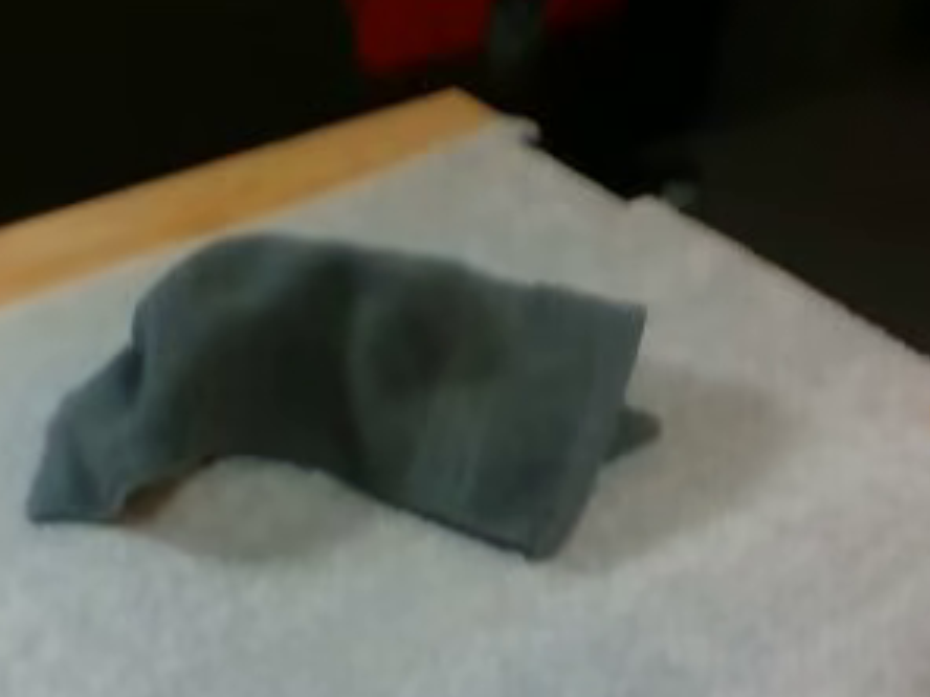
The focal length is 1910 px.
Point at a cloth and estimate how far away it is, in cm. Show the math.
Location: (457, 394)
Endpoints: (99, 372), (631, 412)
Span in the image = √((631 − 99)² + (412 − 372)²) = 534 px
Real span ≈ 19.3 cm
Depth = focal length × real span / span in the image = 1910 × 19.3 / 534 = 69.0 cm
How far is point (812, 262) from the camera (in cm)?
126.5
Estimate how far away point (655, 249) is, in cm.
84.9
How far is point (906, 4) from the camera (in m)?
1.422
